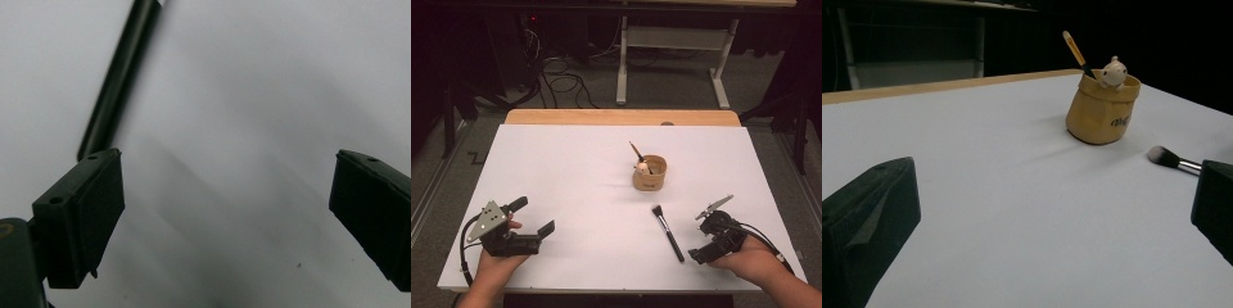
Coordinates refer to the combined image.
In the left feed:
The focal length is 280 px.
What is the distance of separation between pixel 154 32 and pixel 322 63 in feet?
0.244

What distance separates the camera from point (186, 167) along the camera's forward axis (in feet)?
0.398

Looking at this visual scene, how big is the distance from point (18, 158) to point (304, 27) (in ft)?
0.456

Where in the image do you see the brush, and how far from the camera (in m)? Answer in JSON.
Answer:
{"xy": [117, 80], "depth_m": 0.116}

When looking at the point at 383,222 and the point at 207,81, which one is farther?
the point at 207,81

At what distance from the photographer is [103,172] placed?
0.261 feet

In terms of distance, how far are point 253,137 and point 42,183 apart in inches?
3.78

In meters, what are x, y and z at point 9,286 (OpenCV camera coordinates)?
(-0.032, 0.022, 0.045)

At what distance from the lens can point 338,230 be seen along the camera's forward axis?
4.72 inches

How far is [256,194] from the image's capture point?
0.397 ft

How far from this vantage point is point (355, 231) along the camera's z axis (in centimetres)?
8.3

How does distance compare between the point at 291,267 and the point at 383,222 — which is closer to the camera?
the point at 383,222

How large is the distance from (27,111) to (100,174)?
0.073 metres

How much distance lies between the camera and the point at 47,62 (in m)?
0.124

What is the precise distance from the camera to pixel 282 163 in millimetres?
121

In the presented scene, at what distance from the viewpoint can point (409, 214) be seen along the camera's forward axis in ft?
0.209

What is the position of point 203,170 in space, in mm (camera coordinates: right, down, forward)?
(-1, 7, 121)
